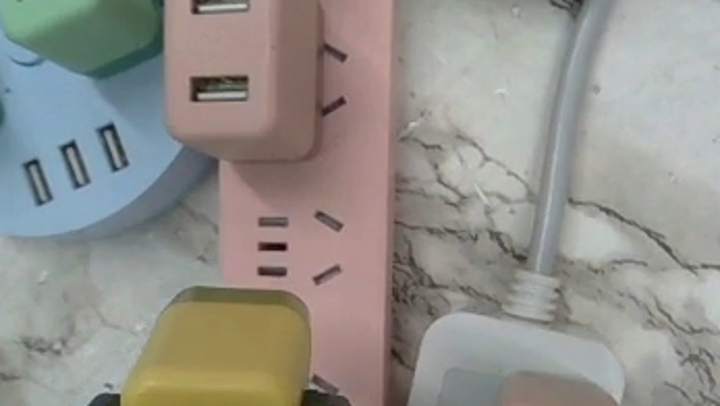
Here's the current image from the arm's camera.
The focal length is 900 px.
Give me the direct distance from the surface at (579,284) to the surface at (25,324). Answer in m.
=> They're about 0.164 meters apart.
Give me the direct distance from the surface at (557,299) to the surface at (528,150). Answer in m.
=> They're about 0.042 meters apart.
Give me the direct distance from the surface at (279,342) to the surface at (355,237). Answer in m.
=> They're about 0.090 meters apart.
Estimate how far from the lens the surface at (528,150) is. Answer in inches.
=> It's roughly 9.9 inches from the lens.
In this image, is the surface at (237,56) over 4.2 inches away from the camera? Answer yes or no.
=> Yes
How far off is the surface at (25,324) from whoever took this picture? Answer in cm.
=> 26.8 centimeters.
